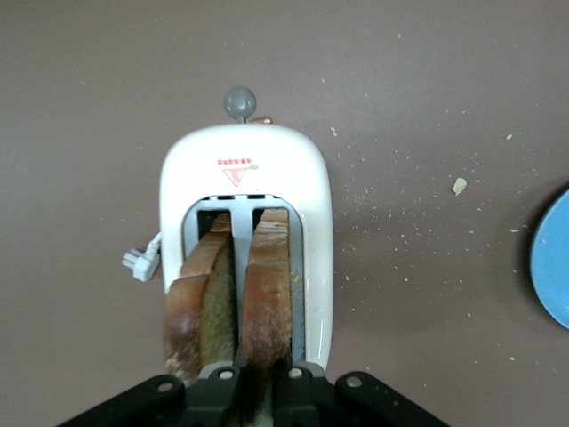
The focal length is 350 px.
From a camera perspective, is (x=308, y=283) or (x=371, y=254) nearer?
(x=308, y=283)

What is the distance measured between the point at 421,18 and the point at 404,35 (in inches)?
0.97

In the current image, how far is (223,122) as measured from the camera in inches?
15.63

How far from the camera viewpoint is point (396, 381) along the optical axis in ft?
1.424

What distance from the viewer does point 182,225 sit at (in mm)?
251

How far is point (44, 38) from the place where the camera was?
1.290 ft

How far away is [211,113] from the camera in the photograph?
0.396 meters

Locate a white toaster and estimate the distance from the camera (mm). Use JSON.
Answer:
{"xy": [244, 170], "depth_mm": 242}

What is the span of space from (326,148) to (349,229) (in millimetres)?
99

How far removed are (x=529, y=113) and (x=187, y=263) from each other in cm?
39.4

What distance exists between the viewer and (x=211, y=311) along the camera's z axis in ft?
0.686

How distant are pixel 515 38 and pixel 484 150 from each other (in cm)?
12.0

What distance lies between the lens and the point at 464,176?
39.1cm

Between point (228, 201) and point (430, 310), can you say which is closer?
point (228, 201)

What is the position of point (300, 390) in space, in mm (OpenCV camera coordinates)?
(4, 54, 106)

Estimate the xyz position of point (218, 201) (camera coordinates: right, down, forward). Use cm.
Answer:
(-5.0, -1.1, 25.1)

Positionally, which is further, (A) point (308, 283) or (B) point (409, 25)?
(B) point (409, 25)

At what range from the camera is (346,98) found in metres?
0.385
